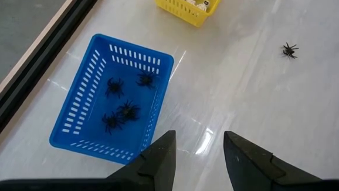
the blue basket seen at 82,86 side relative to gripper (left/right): left
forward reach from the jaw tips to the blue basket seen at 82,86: 15 cm
